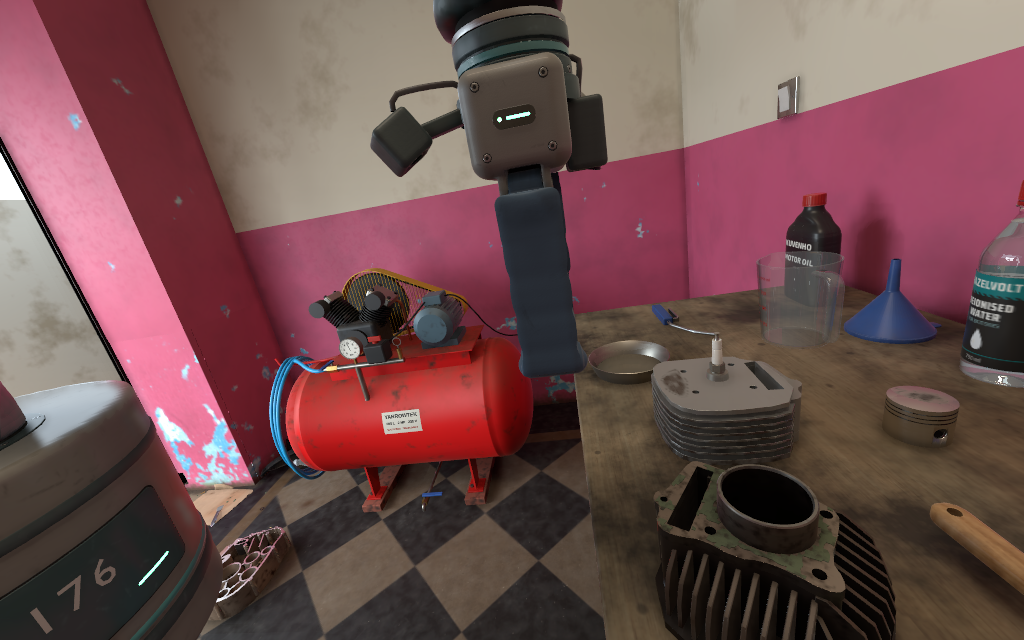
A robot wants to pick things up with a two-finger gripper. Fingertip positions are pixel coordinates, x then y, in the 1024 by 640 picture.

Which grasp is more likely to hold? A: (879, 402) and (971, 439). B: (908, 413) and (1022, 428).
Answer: A

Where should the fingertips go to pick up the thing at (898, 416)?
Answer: [[870, 410], [970, 431]]

